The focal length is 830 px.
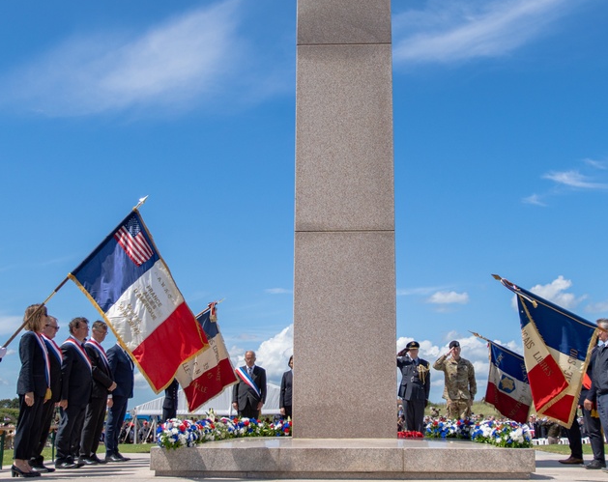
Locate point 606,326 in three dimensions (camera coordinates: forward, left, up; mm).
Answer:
(10454, -3870, -1087)

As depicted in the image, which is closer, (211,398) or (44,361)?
(44,361)

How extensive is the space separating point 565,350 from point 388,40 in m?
4.80

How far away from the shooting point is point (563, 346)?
1092cm

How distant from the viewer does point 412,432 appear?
11764 millimetres

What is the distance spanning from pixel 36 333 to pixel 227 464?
277 cm

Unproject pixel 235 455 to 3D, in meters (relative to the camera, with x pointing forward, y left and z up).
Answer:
(9.07, 0.74, -2.33)

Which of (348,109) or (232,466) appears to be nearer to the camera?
(232,466)

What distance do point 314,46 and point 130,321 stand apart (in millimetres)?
4414

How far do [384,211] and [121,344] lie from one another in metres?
3.67

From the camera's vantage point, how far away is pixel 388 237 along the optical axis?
10.6m

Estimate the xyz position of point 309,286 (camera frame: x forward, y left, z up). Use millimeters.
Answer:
(10584, -77, -578)

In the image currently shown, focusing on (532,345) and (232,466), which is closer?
(232,466)

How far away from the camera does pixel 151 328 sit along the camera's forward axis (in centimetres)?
1000

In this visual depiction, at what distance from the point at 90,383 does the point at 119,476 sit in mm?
1875

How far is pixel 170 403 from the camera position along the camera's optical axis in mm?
16127

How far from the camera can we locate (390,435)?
10383mm

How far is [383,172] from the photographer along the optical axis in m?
10.8

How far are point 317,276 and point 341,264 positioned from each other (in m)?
0.35

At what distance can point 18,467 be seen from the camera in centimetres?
954

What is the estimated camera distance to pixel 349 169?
1082 cm
